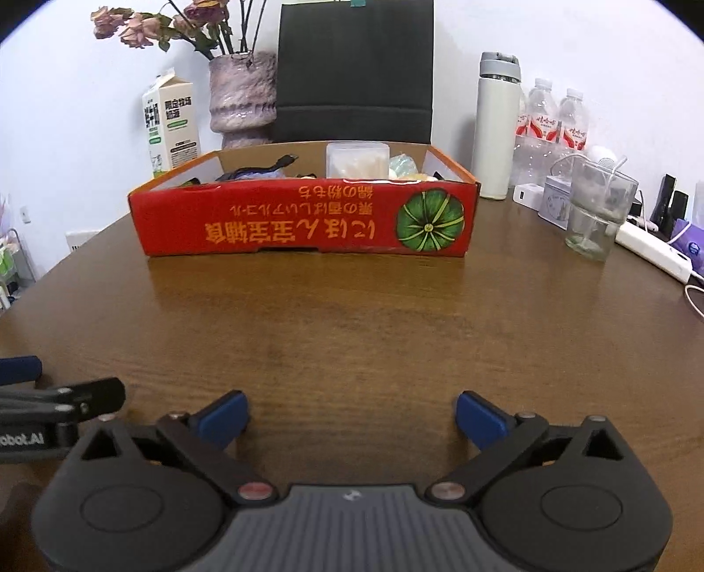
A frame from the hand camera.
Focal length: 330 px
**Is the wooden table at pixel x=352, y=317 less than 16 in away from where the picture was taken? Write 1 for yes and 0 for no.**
1

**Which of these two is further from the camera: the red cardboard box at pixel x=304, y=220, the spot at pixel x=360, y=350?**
The red cardboard box at pixel x=304, y=220.

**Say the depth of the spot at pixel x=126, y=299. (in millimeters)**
~227 mm.

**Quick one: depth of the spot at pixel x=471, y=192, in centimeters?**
~23.4 cm.

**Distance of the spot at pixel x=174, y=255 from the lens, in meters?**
~0.284 m.

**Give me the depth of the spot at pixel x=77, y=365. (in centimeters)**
~16.4 cm.

